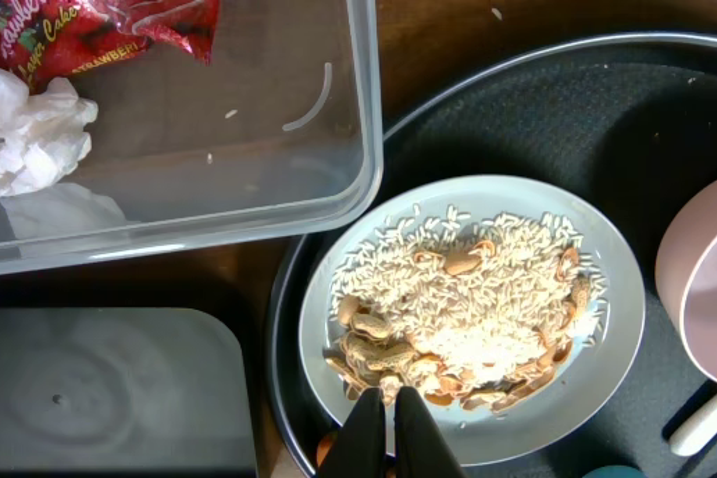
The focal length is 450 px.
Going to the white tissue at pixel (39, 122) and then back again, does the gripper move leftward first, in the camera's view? Yes.
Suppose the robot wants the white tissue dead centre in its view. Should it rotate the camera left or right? Left.
